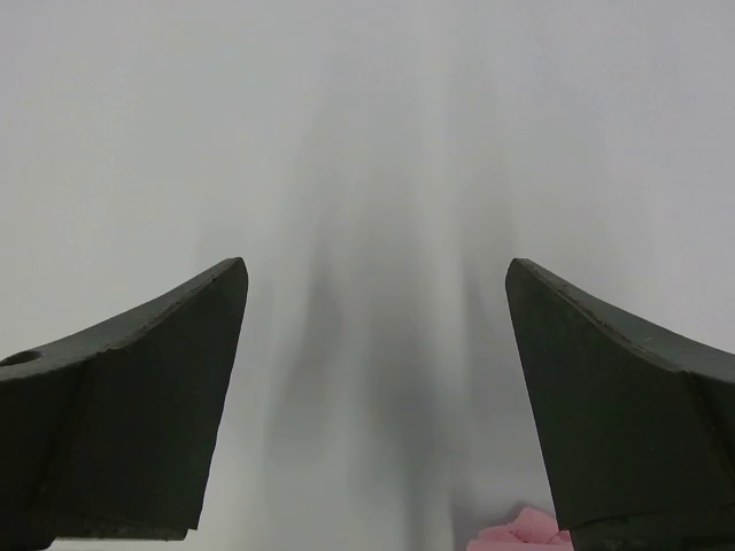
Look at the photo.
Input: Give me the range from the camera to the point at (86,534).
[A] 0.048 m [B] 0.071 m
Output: [B]
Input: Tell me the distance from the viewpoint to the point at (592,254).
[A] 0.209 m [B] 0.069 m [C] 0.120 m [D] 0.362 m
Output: [A]
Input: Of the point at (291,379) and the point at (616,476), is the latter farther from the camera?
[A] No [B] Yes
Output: [A]
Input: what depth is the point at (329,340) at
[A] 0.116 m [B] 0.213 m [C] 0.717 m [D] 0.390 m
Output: [B]
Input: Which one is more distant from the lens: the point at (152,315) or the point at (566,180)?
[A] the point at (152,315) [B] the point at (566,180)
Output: [B]
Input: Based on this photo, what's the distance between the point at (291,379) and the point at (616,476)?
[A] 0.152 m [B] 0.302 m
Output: [A]
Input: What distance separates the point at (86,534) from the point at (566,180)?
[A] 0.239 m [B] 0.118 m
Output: [A]
